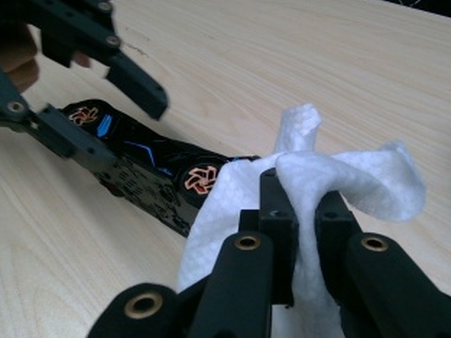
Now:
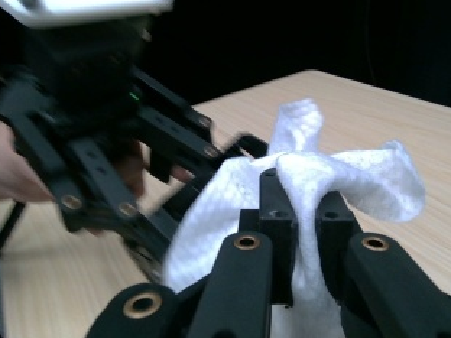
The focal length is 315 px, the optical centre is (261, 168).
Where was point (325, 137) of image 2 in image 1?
[243, 30]
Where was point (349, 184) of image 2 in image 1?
moved
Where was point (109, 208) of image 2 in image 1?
moved
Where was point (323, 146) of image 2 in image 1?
[239, 39]
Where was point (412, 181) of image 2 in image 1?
moved
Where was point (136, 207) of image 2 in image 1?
moved
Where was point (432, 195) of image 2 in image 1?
[343, 78]
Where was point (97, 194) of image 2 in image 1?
moved
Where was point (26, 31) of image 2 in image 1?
moved
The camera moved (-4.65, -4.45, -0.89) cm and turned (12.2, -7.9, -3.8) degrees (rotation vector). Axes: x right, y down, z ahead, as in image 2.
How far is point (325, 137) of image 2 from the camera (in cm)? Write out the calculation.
In image 1: (243, 30)
Lens distortion: small
With the camera's turn undone = (243, 30) rotated by (-12.2, 7.9, 3.8) degrees = (293, 104)
Parallax in y = 104 - 137 = -33 px
Pixels from centre = 104 - 168 = -64 px
Depth = (focal length × move down - pixels from centre × move ahead) / parallax = (315 × (-4.45) - (-64) × (-0.89)) / (-33) = (-1401.75 - 56.96) / (-33) = -1458.71 / (-33) = 44.2 cm
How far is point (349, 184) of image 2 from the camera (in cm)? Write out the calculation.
In image 1: it moved, so can't triangulate
Depth by eye ≈ 9.3 cm
